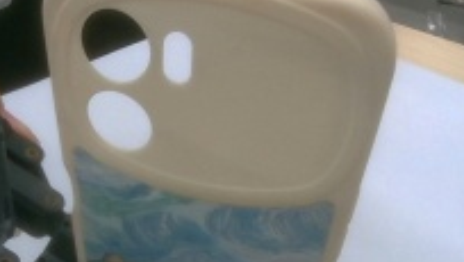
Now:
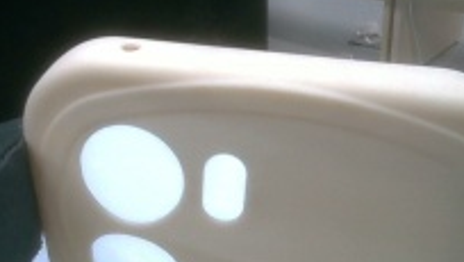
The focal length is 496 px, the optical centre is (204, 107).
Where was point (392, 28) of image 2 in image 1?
out of view
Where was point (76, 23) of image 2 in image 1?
out of view
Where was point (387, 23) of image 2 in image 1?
out of view
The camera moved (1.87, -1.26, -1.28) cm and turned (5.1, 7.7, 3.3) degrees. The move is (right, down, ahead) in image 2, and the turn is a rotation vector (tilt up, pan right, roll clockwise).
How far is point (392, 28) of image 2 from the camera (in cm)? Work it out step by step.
Same point in image 1: out of view, so can't triangulate
Depth ~ 175.8 cm
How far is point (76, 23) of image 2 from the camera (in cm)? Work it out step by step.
Same point in image 1: out of view, so can't triangulate
Depth ~ 128.6 cm
